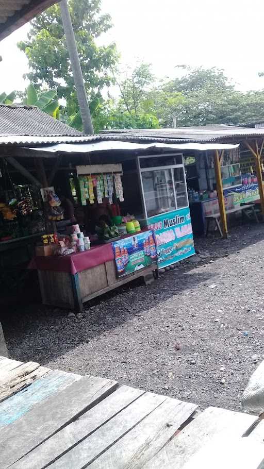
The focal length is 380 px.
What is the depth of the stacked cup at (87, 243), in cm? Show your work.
Endpoints: (86, 236), (88, 250)
Actual span ≈ 23.4 cm
Apparent span = √((88 - 86)² + (250 - 236)²) = 14 px
Distance = focal length × actual span / apparent span = 380 × 23.4 / 14 = 635.1 cm
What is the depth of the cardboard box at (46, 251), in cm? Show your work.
Endpoints: (35, 251), (55, 249)
Actual span ≈ 34.2 cm
Apparent span = √((55 - 35)² + (251 - 249)²) = 20 px
Distance = focal length × actual span / apparent span = 380 × 34.2 / 20 = 649.8 cm
